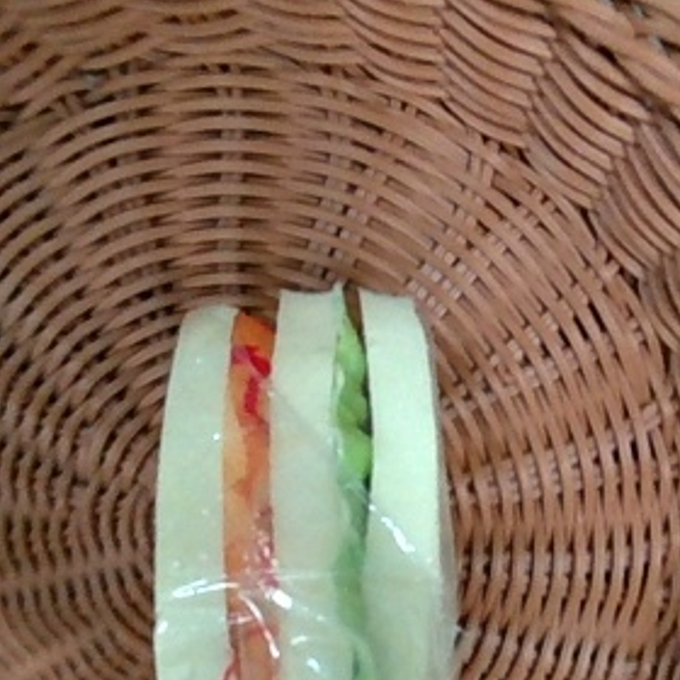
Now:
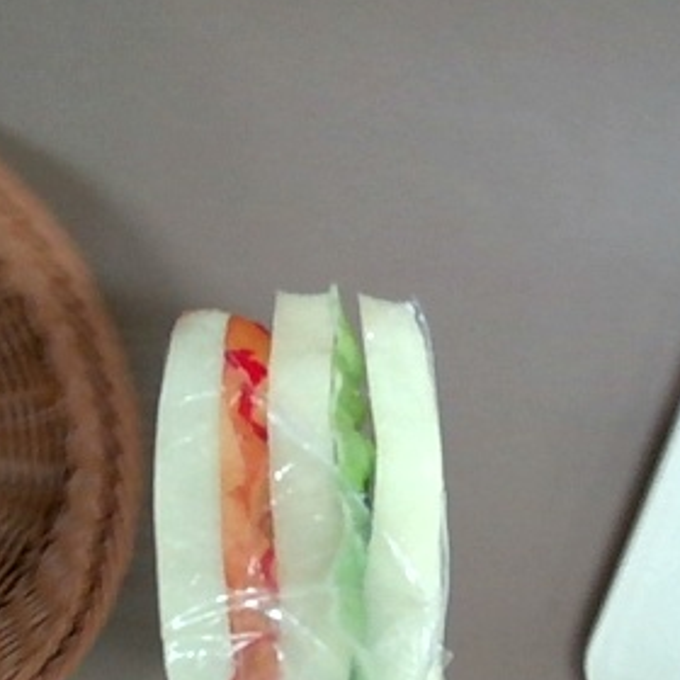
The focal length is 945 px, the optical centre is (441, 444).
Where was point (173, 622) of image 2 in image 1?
moved
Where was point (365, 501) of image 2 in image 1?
moved
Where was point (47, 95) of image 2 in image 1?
out of view
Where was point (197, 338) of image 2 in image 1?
moved
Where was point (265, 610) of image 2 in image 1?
moved
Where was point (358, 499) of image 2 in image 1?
moved
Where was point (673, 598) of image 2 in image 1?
out of view
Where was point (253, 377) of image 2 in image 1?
moved
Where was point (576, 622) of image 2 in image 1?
out of view
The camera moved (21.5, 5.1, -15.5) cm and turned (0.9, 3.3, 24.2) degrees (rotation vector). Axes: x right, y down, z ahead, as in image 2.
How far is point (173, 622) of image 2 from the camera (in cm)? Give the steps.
Same point in image 1: it moved, so can't triangulate
Estimated depth ≈ 13.1 cm
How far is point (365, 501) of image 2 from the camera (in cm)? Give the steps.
Same point in image 1: it moved, so can't triangulate
Estimated depth ≈ 13.9 cm
